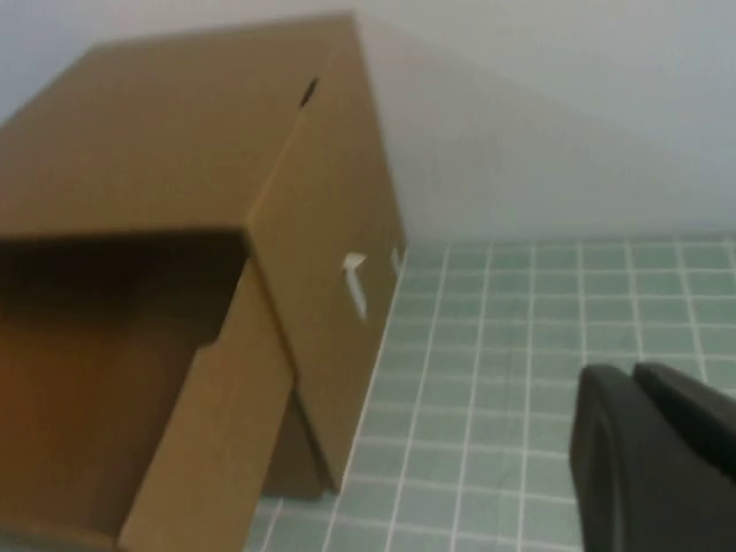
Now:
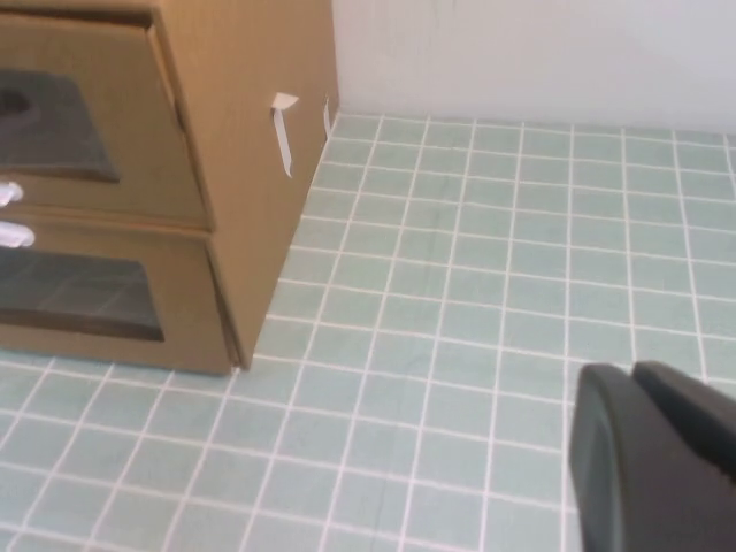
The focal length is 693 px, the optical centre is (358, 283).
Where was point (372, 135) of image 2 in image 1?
[439, 266]
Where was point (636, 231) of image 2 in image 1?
[704, 334]
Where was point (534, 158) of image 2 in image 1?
[595, 272]
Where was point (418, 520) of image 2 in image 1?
out of view
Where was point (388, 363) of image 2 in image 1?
[480, 480]
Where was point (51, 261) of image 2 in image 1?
hidden
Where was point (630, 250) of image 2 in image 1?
[702, 353]
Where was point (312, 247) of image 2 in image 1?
[395, 374]
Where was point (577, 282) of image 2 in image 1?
hidden
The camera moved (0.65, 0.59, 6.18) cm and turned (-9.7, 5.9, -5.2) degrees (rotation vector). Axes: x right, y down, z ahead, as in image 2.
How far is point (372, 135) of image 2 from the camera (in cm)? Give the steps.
Same point in image 1: (439, 266)
Lens distortion: small
Without the rotation = (439, 266) rotated by (9.7, -5.9, 5.2) degrees = (375, 152)
Disparity in y = 152 - 135 = 17 px
Pixels from centre = 152 - 283 = -131 px
Depth = (focal length * move down - pixels from centre * move ahead) / disparity = (693 * 0.59 - (-131) * 6.18) / 17 = (408.87 - (-809.58)) / 17 = 1218.45 / 17 = 71.7 cm
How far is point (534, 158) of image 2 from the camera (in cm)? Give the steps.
Same point in image 1: (595, 272)
Lens distortion: small
Without the rotation = (595, 272) rotated by (9.7, -5.9, 5.2) degrees = (526, 174)
Disparity in y = 174 - 158 = 16 px
Pixels from centre = 174 - 283 = -109 px
Depth = (focal length * move down - pixels from centre * move ahead) / disparity = (693 * 0.59 - (-109) * 6.18) / 16 = (408.87 - (-673.62)) / 16 = 1082.49 / 16 = 67.7 cm
